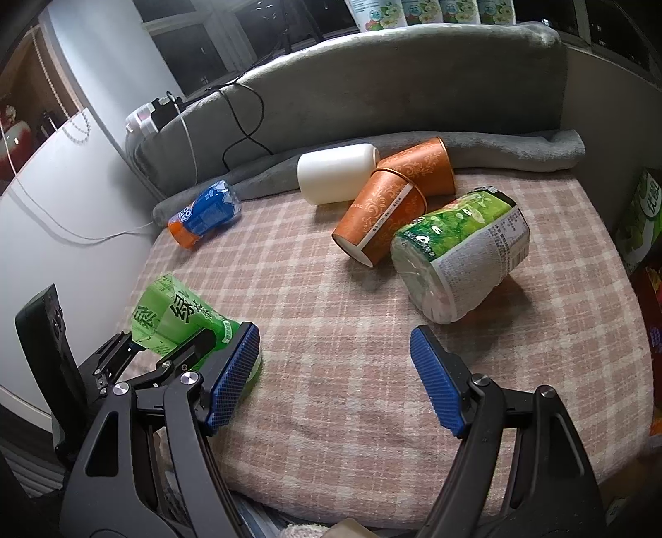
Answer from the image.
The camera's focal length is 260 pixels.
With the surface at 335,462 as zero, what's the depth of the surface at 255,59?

68.0 cm

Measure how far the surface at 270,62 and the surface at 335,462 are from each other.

49.7 cm

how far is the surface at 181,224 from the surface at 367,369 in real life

35.3 cm

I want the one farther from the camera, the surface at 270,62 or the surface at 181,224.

The surface at 181,224

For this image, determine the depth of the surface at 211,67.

76.0 cm

